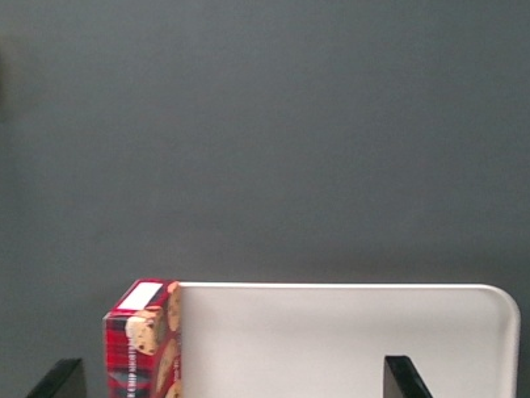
**Question:** What advance is still needed to bring the fingertips level with the tray at pixel (344,388)? Write numbers in words.
**Answer:** two hundred ninety-one millimetres

**Question:** Along the approach direction, how far must the gripper still advance to reach the box at pixel (146,393)? Write numbers in words.
**Answer:** two hundred eighteen millimetres

**Question:** The box at pixel (146,393) sits on which side of the fingers, left or right?
**Answer:** left

**Question:** Give the vertical distance between the gripper's pointing direction and the tray at pixel (344,388) in the hand-mounted camera view. Write numbers in words.
**Answer:** one hundred eighty millimetres down

**Question:** Which way should the end effector shift to line up with the tray at pixel (344,388), left or right?
**Answer:** right

